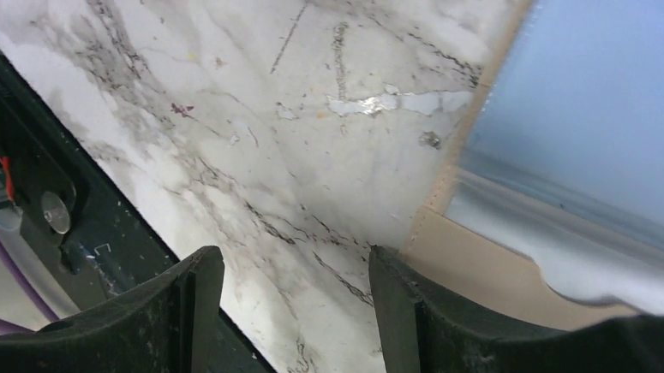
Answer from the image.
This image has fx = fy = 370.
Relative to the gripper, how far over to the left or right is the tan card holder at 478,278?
Laterally, the tan card holder at 478,278 lies away from the gripper tips by 6.7 cm to the right.
